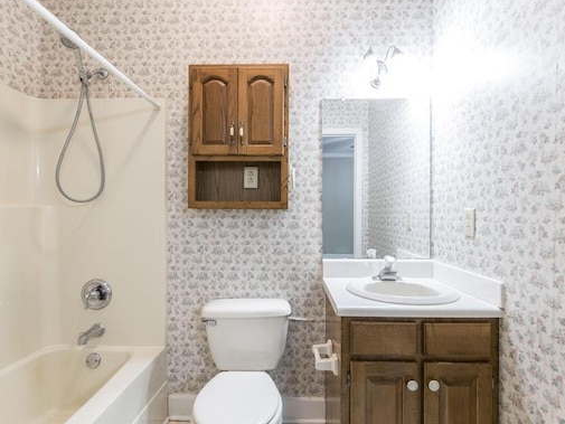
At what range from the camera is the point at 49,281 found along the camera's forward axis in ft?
6.46

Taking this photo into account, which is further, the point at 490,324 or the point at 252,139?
the point at 252,139

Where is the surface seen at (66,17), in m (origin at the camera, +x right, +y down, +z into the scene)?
(-1.30, -1.17, 2.02)

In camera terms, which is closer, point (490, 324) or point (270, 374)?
point (490, 324)

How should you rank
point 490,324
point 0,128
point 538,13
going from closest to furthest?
point 538,13 < point 490,324 < point 0,128

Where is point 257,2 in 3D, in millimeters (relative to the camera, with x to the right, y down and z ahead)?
(-145, -1237, 1972)

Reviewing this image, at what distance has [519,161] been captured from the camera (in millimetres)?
1167

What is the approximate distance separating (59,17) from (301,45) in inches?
57.6

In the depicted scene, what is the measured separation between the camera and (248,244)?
6.50ft

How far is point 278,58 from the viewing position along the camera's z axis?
197 cm

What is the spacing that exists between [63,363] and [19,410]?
0.90ft

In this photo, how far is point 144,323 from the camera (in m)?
1.97

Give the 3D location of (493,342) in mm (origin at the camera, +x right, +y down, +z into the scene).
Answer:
(829, 513, 1278)

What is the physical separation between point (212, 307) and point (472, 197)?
4.65 feet

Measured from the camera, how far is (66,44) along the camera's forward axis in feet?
5.08

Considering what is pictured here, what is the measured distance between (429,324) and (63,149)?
2.09 meters

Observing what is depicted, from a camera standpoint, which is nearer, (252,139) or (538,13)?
(538,13)

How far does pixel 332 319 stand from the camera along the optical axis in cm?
161

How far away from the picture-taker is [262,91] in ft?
5.96

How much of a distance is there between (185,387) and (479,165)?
201cm

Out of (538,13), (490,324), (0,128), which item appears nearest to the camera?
(538,13)

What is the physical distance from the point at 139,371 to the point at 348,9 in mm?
2315

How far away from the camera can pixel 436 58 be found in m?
1.90
